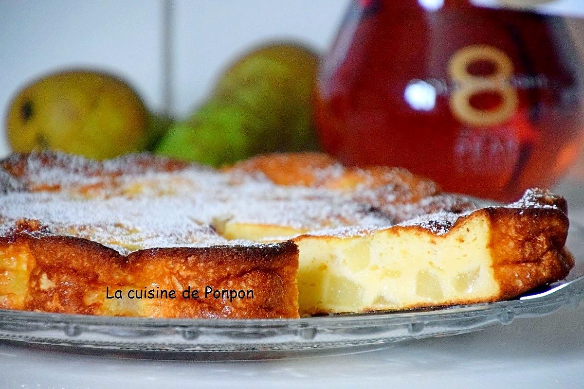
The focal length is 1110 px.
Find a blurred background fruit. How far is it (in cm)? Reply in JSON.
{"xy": [251, 110], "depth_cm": 60.3}
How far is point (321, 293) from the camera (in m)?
0.361
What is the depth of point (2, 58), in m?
0.681
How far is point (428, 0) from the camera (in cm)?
47.2
